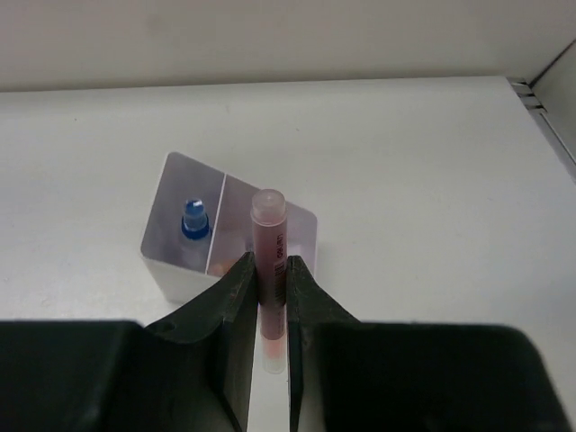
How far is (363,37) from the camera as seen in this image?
0.507 meters

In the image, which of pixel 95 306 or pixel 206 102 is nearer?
pixel 95 306

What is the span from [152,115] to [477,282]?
47.8cm

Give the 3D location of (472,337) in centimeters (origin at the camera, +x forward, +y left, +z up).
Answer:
(3.3, -1.8, -1.1)

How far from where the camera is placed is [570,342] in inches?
17.31

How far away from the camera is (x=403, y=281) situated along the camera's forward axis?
16.95 inches

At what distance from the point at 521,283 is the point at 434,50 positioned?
0.386 meters

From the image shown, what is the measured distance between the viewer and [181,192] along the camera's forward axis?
0.941 ft

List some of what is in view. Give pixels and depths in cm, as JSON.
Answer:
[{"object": "white box", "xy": [180, 279], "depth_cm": 30.0}, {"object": "pink pen", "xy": [268, 229], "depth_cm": 11.4}, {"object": "blue-capped tube", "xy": [194, 219], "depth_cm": 28.3}]

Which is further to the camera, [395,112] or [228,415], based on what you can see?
[395,112]

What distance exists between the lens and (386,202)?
478mm

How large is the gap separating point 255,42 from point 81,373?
50.5 centimetres

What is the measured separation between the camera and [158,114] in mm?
466

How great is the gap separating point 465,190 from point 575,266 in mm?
185

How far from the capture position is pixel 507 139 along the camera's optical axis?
59.0 cm

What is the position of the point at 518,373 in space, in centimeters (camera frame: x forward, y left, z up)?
(3.1, -2.1, -1.3)

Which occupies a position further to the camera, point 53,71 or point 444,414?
point 53,71

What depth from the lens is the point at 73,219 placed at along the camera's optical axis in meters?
0.382
